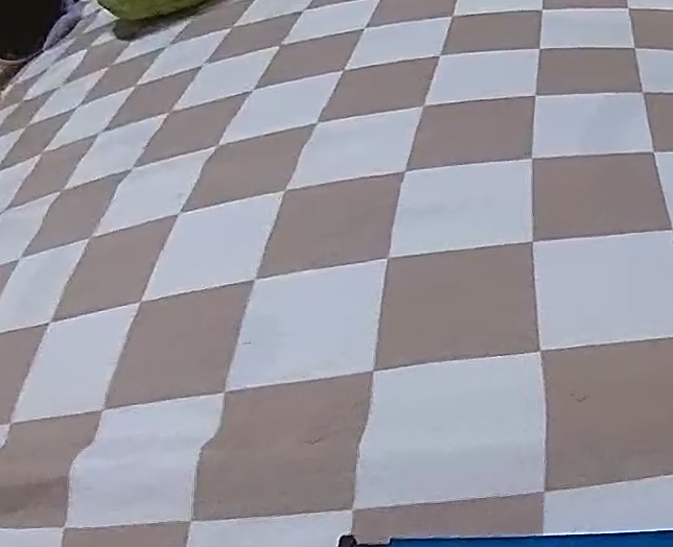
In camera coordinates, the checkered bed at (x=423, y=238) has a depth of 180 mm.
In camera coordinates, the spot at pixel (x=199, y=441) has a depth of 153 mm.
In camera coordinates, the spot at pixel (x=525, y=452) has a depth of 127 mm.
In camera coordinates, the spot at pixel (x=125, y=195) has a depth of 243 mm.
